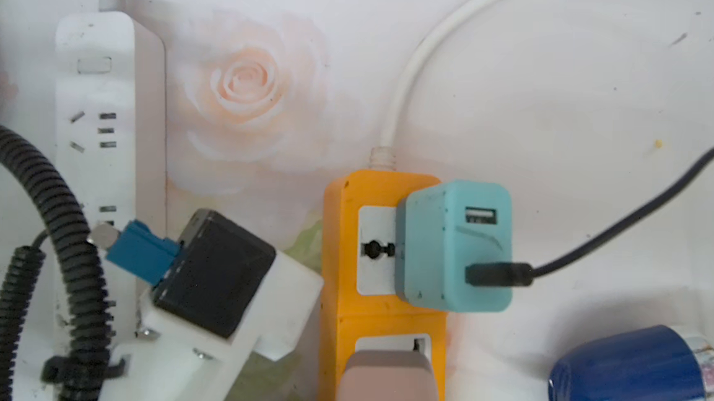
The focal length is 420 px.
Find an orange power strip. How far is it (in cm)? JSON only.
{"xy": [359, 315], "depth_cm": 16.2}
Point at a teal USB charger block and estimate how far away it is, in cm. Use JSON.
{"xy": [454, 225], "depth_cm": 13.4}
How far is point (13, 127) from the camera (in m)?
0.23
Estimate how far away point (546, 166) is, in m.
0.21
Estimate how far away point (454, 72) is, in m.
0.21
